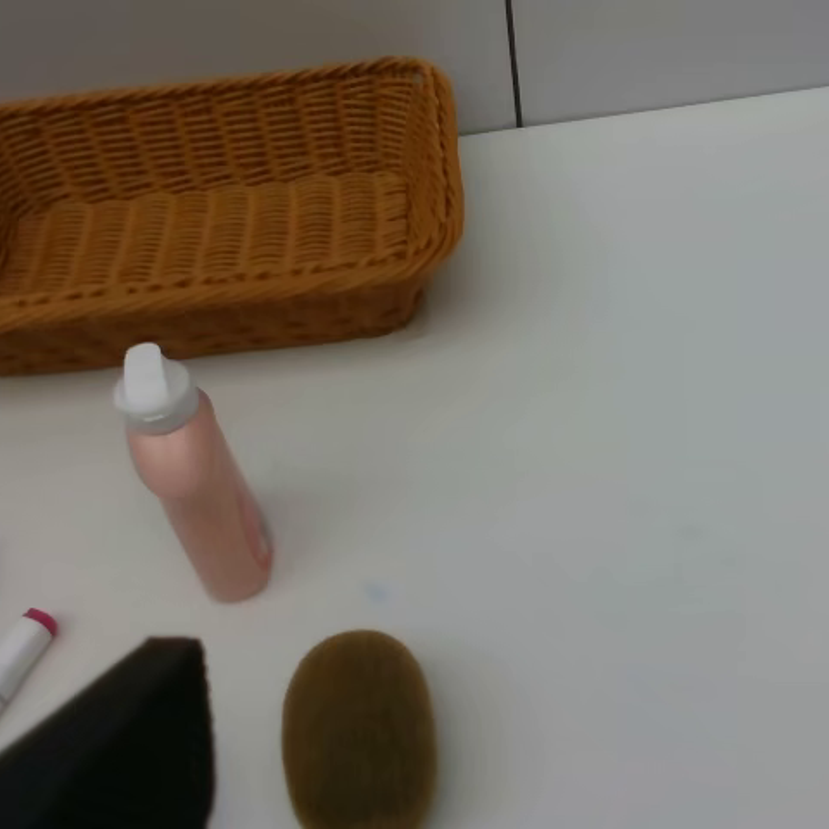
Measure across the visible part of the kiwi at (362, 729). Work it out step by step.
Actual span ≈ 5.4 cm
Edges: (282, 729), (436, 729)
Apparent span = 436 - 282 = 154 px
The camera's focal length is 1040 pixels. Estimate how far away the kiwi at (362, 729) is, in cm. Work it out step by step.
Depth = focal length * actual span / apparent span = 1040 * 5.4 / 154 = 36.5 cm
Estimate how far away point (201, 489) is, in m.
0.39
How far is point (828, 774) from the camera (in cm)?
37.5
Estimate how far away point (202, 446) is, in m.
0.38
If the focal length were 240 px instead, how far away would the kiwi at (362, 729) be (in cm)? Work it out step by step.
Depth = focal length * actual span / apparent span = 240 * 5.4 / 154 = 8.4 cm
